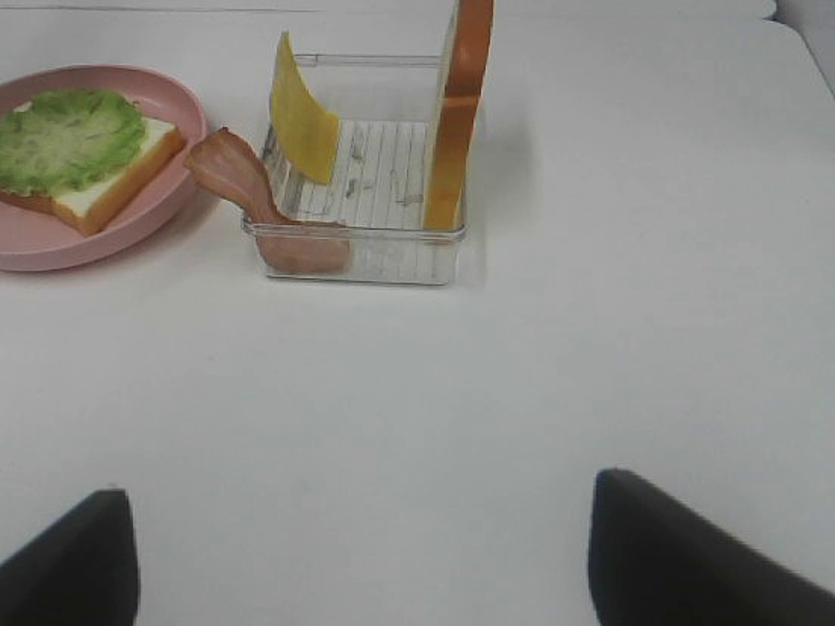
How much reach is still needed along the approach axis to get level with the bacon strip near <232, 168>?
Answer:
That'd be 34.8cm.
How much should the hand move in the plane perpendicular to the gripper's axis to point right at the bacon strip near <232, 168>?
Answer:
6.3cm to the left and 0.5cm up.
